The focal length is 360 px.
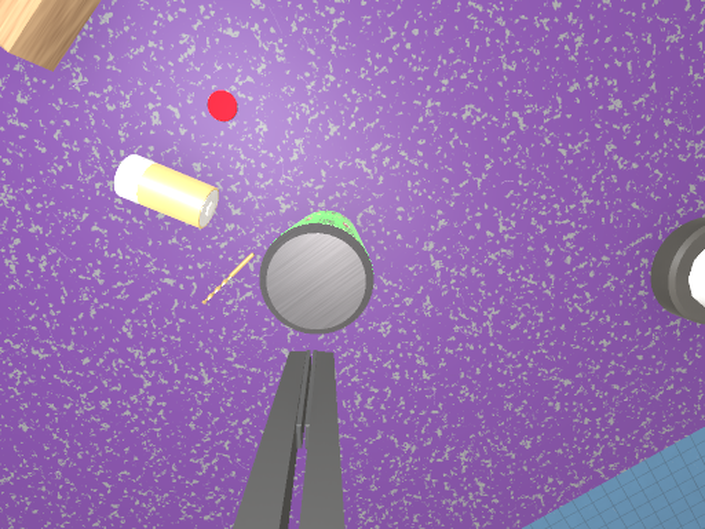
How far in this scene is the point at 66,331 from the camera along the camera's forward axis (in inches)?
11.77

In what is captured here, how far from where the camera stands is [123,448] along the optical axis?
1.057ft

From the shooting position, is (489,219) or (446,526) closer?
(489,219)

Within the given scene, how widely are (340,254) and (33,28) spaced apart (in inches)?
10.02

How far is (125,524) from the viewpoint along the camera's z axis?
0.338m

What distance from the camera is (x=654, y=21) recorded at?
0.270 metres

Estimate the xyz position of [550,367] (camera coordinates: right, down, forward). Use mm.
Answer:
(179, 93, 323)

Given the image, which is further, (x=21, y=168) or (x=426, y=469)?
(x=426, y=469)

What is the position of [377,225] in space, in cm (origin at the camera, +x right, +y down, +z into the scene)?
(2.1, -3.2, 29.2)

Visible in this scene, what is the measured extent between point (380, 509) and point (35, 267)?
1.219 feet

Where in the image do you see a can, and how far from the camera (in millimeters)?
[317, 274], 161 millimeters

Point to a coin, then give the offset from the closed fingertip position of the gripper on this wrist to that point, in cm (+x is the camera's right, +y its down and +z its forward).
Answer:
(222,105), offset (-8.5, -15.0, 15.3)

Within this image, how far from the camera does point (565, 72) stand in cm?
27.5

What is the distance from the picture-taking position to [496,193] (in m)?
0.290

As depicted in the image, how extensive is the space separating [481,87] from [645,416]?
0.336 m

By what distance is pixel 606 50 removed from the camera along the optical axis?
0.273 m

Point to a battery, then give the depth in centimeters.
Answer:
(165, 190), 24.9 centimeters

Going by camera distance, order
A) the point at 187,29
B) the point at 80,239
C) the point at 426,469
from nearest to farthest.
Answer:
1. the point at 187,29
2. the point at 80,239
3. the point at 426,469

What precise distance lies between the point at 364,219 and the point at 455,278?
0.092 m

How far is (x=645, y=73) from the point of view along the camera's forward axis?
27.7 cm
